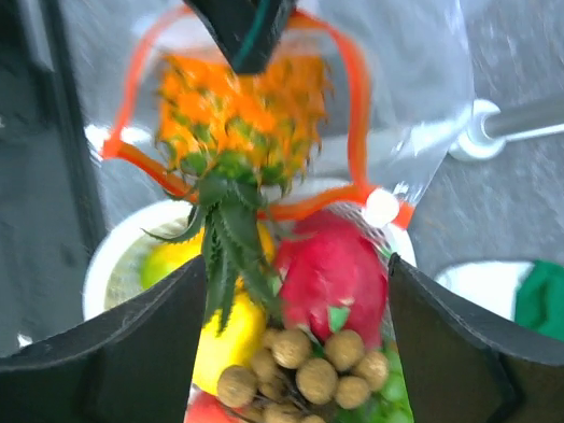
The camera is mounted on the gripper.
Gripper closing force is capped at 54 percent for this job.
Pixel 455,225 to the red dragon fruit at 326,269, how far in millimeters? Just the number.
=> 188
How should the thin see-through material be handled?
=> Gently, without snagging or tearing it.
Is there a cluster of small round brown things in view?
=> Yes, there is a brown cluster near the bottom.
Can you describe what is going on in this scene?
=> A white round container on a grey surface holds a colourful mix of what look like toy fruits. Above it are an orange, pineapple-like object with green leaves and a see-through sheet with orange edging. Two dark gripper fingers reach in from the bottom corners.
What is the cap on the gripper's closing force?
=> The closing force is capped at 54 percent.
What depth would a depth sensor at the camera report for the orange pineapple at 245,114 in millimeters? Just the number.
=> 211
